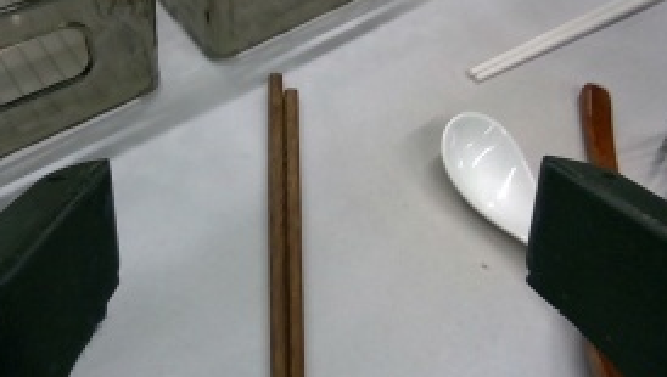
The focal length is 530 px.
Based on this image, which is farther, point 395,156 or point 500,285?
point 395,156

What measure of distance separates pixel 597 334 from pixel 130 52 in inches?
7.84

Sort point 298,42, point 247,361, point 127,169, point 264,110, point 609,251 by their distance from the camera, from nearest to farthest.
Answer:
point 609,251, point 247,361, point 127,169, point 264,110, point 298,42

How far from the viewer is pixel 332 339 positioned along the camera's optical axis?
0.212 metres

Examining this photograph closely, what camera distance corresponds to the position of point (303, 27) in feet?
0.954

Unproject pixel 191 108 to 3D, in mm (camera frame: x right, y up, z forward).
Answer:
(-70, 39, 249)

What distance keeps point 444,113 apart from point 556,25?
11.8 cm

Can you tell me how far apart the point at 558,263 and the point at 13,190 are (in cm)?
20.9

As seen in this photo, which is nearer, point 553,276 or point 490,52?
point 553,276

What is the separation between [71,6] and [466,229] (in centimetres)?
19.0

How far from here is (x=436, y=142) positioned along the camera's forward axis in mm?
272

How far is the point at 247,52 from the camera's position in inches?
10.79

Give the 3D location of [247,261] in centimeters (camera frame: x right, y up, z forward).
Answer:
(-3.6, -3.0, 21.9)

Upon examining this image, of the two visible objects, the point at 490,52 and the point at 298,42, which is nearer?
the point at 298,42

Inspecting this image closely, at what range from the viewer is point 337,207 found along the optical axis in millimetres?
241

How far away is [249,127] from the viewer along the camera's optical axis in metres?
0.251

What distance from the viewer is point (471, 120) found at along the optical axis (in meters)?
0.257

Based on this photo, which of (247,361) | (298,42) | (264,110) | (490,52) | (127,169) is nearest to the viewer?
(247,361)

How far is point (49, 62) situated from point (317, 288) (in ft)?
0.554

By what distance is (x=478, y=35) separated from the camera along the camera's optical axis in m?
0.319

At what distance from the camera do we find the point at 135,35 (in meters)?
0.210

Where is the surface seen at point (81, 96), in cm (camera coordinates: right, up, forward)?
(-10.9, 4.0, 21.5)

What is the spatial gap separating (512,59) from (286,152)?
0.500ft
